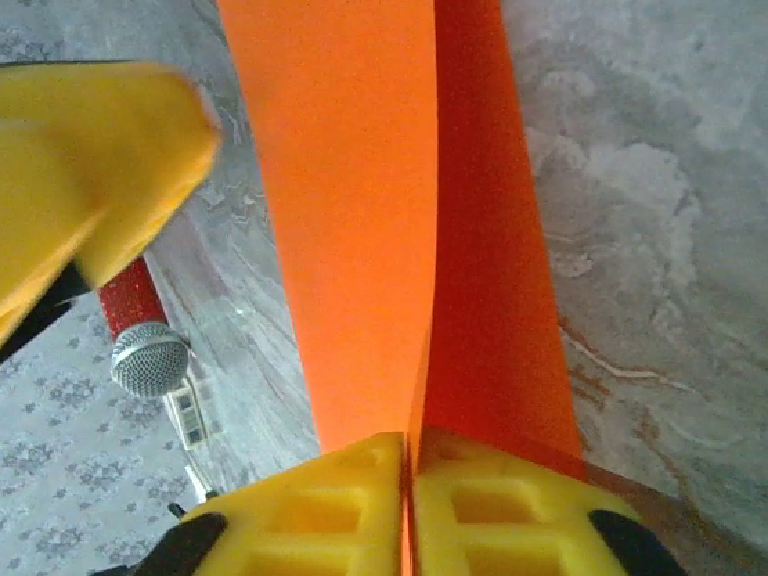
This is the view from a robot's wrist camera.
What's the depth of the orange sheet at column 364, row 28 in this frame? 0.097 metres
Need the left-right offset of the orange sheet at column 364, row 28 wrt the fingertips. Left: 0.008 metres
Tell me whether the orange sheet at column 364, row 28 is above or below the gripper axis in the wrist view, and how far. Up: 0.067 metres
